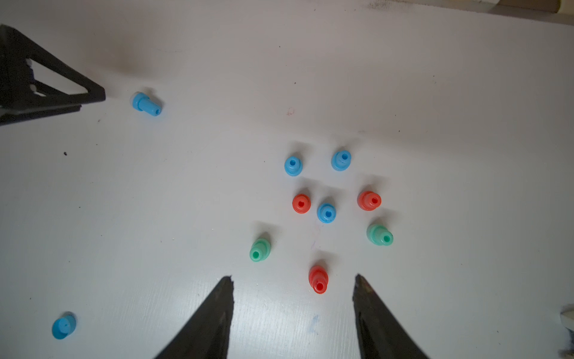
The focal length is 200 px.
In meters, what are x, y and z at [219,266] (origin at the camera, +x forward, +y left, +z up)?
(0.286, 0.103, -0.120)

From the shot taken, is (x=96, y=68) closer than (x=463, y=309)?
No

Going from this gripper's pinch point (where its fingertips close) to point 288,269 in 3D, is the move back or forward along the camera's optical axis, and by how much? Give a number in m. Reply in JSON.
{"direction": "forward", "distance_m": 0.188}

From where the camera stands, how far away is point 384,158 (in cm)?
29.9

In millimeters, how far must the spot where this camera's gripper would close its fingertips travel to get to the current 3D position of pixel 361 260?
220

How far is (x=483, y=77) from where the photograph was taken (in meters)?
0.311

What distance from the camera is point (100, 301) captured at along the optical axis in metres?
0.283

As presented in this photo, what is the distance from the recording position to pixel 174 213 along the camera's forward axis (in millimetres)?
296

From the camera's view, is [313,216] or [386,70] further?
[386,70]

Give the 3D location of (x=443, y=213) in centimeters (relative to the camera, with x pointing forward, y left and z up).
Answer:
(28.7, -21.6, -5.1)

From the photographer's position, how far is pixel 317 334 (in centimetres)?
27.3

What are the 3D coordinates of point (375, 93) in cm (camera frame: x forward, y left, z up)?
(31.1, -12.9, 11.9)

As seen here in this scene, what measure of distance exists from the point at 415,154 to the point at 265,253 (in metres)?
0.253

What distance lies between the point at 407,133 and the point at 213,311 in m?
0.323

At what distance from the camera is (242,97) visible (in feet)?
1.033

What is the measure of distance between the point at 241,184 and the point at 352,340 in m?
0.251

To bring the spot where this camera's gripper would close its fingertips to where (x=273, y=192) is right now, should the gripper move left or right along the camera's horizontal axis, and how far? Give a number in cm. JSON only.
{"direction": "left", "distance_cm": 2.8}

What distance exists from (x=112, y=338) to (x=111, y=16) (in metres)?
0.466

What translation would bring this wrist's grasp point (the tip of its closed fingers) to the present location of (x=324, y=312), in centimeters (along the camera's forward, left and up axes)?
(18.1, -4.4, -12.4)

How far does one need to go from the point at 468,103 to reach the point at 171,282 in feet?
1.655

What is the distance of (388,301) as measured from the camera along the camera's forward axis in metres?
0.275

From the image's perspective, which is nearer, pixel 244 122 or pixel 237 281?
pixel 237 281

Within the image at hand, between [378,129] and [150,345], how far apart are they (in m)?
0.432

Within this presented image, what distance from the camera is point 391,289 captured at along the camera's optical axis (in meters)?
0.277

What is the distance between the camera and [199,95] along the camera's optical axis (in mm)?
317
